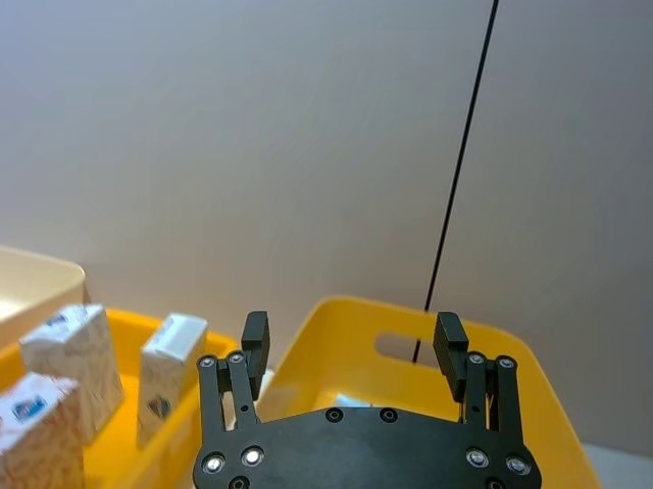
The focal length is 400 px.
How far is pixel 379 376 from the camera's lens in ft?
1.395

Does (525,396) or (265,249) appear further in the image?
(265,249)

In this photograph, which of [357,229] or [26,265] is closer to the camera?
[357,229]

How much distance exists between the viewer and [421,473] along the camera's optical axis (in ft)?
0.332

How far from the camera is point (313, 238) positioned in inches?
16.49

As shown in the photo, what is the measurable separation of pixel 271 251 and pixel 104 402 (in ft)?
0.684

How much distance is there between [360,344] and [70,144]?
1.275 feet

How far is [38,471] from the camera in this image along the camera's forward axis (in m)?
0.240

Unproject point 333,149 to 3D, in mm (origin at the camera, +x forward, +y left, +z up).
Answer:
(388, -5, 92)

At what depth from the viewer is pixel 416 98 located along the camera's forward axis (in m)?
0.360

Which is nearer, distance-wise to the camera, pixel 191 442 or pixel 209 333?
pixel 191 442

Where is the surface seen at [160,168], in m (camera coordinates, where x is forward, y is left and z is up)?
(0.430, 0.180, 0.082)

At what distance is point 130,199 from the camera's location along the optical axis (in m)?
0.449

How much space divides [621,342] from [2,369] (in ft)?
1.824

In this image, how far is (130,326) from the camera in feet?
1.322

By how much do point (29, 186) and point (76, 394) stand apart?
1.077 ft

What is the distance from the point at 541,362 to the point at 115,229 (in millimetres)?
489

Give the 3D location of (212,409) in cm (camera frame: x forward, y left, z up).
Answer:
(13.0, 3.8, -5.4)

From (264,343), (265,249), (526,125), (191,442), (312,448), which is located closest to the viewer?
(312,448)

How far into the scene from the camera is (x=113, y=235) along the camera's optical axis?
0.468 metres

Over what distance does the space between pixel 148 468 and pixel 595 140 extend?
1.389ft

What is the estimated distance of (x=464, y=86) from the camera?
1.148 feet

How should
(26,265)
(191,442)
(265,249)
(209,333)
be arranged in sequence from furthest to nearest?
(26,265) > (265,249) > (209,333) > (191,442)
